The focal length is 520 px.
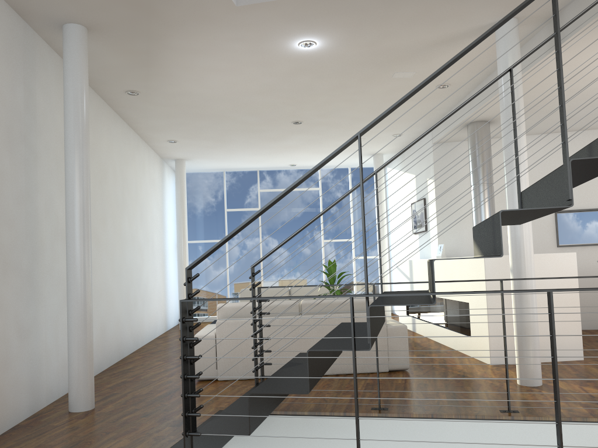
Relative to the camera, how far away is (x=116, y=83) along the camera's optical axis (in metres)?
4.31

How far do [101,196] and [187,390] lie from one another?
9.66 ft

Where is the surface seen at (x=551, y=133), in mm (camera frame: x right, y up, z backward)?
(2840, 1167, -5822)

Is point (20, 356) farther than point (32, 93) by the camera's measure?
No

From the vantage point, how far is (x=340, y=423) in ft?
9.44

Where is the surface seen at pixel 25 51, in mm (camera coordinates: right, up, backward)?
(-1685, 1149, -3196)

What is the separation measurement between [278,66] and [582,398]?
10.2 ft

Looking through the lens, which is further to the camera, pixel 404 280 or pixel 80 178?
pixel 404 280

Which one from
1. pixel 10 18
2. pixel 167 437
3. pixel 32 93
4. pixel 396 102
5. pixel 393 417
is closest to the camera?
pixel 396 102

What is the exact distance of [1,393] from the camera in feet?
9.05

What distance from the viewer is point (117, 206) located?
5028mm

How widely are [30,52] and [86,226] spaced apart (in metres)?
1.15

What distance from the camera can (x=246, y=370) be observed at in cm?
383

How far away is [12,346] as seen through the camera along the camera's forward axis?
289 cm

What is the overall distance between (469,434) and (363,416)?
1.84 ft

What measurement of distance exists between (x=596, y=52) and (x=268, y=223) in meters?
5.58

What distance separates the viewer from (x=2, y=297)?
9.19ft

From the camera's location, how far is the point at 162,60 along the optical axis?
3.88 m

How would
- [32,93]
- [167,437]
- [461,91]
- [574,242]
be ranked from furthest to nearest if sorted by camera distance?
[574,242]
[461,91]
[32,93]
[167,437]

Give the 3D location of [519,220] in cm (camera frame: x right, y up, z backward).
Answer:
(101, 8, -237)

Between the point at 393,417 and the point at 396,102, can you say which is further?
the point at 393,417

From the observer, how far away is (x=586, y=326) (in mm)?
5659

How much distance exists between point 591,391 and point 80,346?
3102 mm
